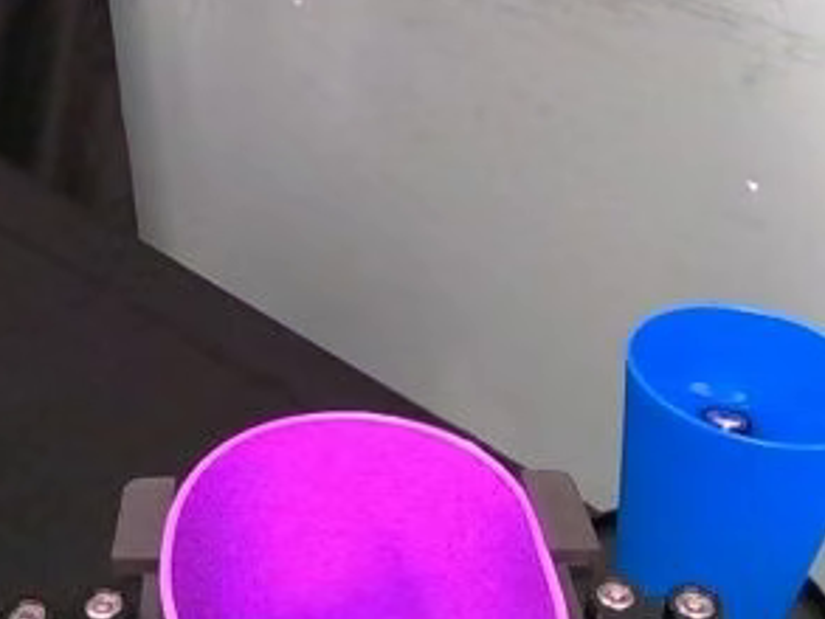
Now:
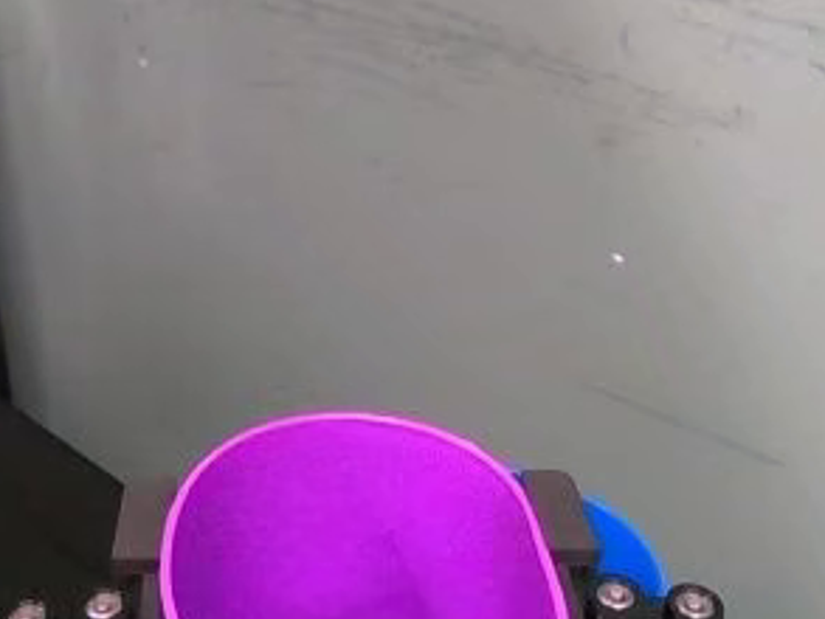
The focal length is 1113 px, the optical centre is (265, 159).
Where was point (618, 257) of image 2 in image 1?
[753, 185]
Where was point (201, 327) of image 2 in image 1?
[336, 248]
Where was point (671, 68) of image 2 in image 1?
[818, 14]
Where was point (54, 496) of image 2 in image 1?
[275, 359]
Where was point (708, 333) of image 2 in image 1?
out of view
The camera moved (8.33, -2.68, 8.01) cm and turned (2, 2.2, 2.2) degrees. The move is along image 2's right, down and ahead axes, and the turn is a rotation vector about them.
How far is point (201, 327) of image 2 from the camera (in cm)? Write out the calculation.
In image 1: (336, 248)
Lens distortion: small
Without the rotation = (336, 248) rotated by (-2, -2.2, -2.2) degrees = (297, 285)
Parallax in x = 297 − 201 = 96 px
Pixels from centre = 297 − 265 = 32 px
Depth = (focal length × move right − pixels from centre × move ahead) / parallax = (1113 × 8.33 − 32 × 8.01) / 96 = (9271.29 − 256.32) / 96 = 9014.97 / 96 = 93.9 cm
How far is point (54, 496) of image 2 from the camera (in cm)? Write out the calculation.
In image 1: (275, 359)
Lens distortion: small
Without the rotation = (275, 359) rotated by (-2, -2.2, -2.2) degrees = (241, 400)
Parallax in x = 241 − 54 = 187 px
Pixels from centre = 241 − 265 = -24 px
Depth = (focal length × move right − pixels from centre × move ahead) / parallax = (1113 × 8.33 − (-24) × 8.01) / 187 = (9271.29 − (-192.24)) / 187 = 9463.53 / 187 = 50.6 cm
